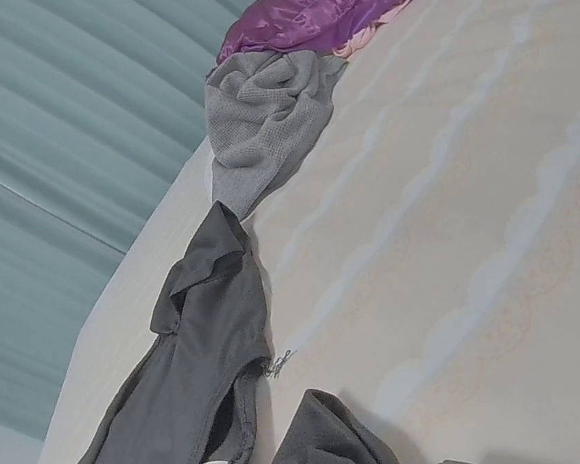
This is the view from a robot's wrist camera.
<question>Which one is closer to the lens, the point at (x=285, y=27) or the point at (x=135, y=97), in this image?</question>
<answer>the point at (x=285, y=27)</answer>
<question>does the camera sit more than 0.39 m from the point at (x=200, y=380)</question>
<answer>no</answer>
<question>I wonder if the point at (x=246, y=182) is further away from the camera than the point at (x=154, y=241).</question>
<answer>no</answer>
